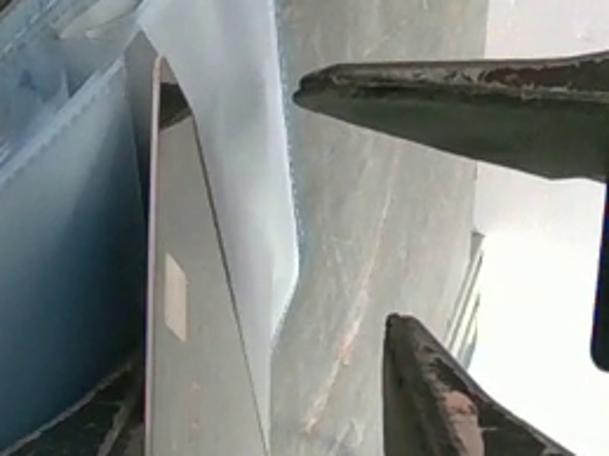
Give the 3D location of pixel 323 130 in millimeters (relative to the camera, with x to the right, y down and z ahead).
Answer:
(5, -24, 249)

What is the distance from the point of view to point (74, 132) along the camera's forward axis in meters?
0.124

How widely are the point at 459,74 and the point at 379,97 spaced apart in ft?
0.044

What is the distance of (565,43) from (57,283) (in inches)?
17.86

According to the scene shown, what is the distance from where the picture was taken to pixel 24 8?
0.384 ft

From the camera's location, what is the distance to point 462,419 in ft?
0.333

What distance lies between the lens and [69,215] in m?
0.123

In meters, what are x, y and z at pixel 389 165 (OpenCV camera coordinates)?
(0.027, -0.020, 0.329)

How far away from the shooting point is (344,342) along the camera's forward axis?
305 mm

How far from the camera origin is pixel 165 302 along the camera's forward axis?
0.439ft

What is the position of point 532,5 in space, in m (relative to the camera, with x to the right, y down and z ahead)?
(0.118, -0.115, 0.526)

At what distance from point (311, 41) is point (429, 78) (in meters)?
0.073

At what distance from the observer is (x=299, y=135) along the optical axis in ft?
0.762

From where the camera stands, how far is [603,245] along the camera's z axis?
0.689ft

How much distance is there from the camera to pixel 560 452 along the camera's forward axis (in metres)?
0.093
